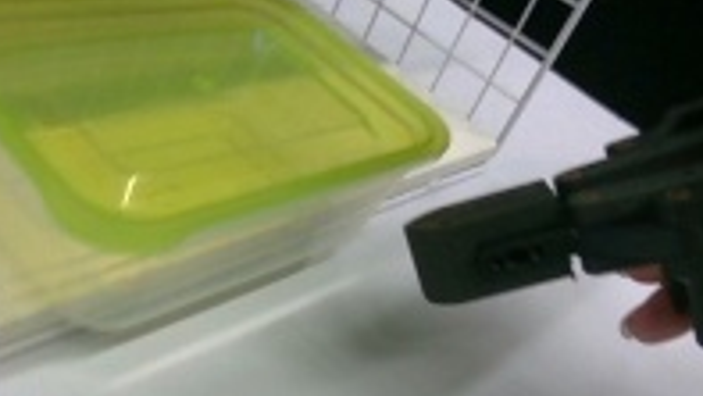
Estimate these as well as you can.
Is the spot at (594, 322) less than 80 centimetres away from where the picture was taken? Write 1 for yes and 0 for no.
1
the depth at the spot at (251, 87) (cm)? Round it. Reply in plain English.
The spot at (251, 87) is at a depth of 30 centimetres.
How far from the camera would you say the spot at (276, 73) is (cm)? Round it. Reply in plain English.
The spot at (276, 73) sits 30 centimetres from the camera.
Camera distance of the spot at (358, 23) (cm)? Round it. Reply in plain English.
The distance between the lens and the spot at (358, 23) is 50 centimetres.
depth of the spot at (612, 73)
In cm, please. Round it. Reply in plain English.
From the look of it, the spot at (612, 73) is 70 centimetres from the camera.
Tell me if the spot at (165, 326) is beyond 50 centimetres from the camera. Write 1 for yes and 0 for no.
0
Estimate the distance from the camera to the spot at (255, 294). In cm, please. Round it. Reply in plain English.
From the look of it, the spot at (255, 294) is 27 centimetres from the camera.
